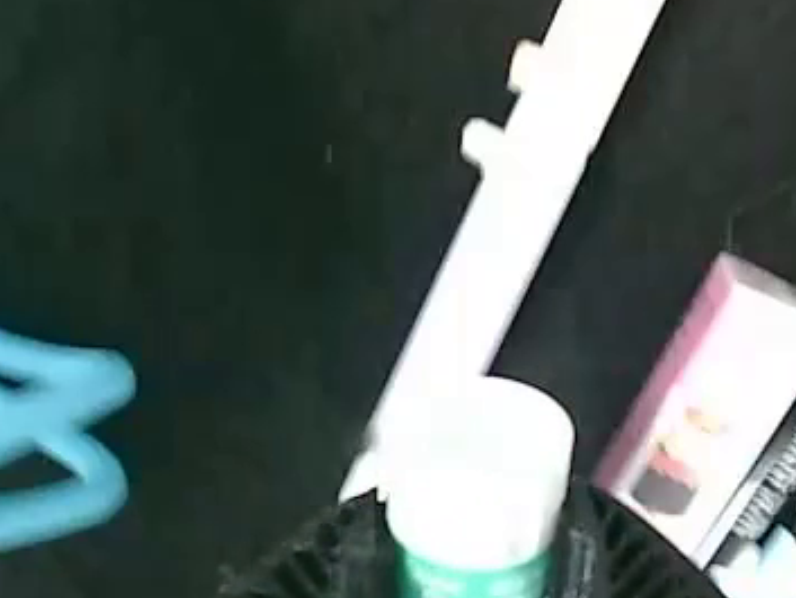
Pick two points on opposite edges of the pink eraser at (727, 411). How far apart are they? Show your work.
Physical span ≈ 2.0 cm
Opposite edges: (655, 370), (769, 435)
Span in the image = sqrt((769 - 655)^2 + (435 - 370)^2) = 131 px
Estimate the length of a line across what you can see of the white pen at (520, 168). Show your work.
Physical span ≈ 1.8 cm
Opposite edges: (462, 141), (572, 193)
Span in the image = sqrt((572 - 462)^2 + (193 - 141)^2) = 122 px
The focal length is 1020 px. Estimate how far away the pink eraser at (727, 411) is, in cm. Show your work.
Distance = focal length * physical span / span in the image = 1020 * 2.0 / 131 = 15.6 cm
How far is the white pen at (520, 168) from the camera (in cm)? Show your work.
Distance = focal length * physical span / span in the image = 1020 * 1.8 / 122 = 15.0 cm
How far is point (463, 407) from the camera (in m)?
0.125
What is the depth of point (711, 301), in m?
0.151
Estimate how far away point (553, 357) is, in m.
0.166
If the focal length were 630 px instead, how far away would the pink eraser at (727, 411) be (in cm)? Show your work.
Distance = focal length * physical span / span in the image = 630 * 2.0 / 131 = 9.6 cm
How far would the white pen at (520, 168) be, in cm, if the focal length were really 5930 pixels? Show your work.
Distance = focal length * physical span / span in the image = 5930 * 1.8 / 122 = 87.5 cm
